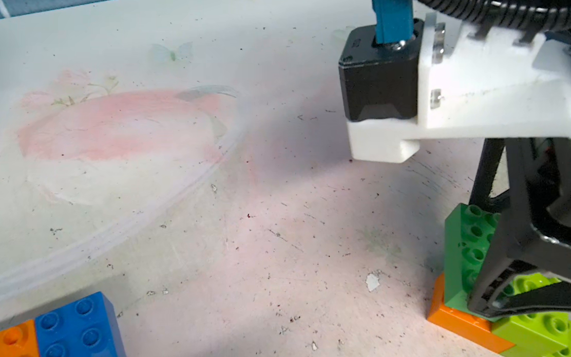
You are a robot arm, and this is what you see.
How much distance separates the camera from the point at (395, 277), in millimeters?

around 234 mm

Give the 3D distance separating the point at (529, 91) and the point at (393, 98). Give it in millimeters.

around 44 mm

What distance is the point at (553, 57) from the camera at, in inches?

around 5.0 in

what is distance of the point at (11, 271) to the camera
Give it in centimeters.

around 22.2 cm

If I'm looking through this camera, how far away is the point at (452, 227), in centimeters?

around 21.1 cm

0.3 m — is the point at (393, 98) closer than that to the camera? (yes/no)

yes

